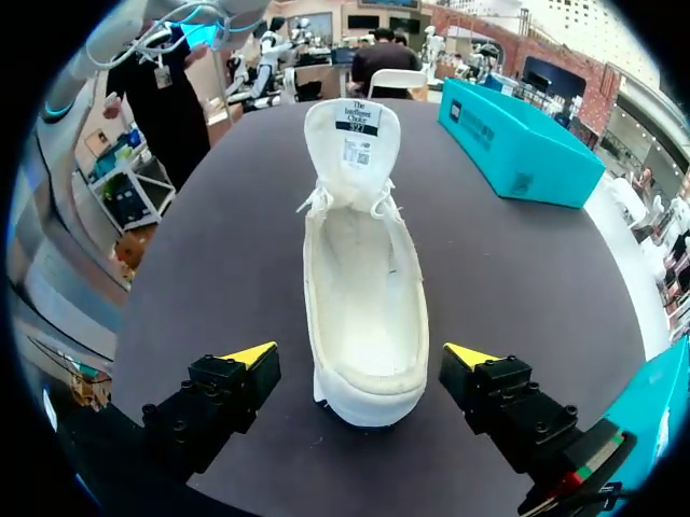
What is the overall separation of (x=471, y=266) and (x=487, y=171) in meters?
0.23

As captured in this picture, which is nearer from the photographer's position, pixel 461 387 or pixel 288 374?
pixel 461 387

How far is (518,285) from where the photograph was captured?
0.788ft

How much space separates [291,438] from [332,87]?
2.54 m

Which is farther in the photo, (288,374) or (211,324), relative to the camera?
(211,324)

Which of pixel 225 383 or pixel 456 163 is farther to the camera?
pixel 456 163

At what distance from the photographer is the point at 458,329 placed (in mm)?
214

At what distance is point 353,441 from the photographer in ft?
0.51

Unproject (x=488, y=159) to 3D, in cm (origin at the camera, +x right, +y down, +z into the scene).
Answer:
(24.0, -19.7, 34.5)

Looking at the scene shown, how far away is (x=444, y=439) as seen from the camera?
151 mm

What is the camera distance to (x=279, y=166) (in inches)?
15.08

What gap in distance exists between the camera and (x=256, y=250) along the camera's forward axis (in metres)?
0.27

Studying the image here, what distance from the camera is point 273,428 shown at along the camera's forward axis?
6.21 inches

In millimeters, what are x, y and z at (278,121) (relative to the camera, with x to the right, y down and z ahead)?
(-244, -425, 543)

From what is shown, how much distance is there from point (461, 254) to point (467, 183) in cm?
16.9

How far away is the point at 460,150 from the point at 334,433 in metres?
0.55

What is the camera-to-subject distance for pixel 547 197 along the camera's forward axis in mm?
328

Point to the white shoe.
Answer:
(362,280)
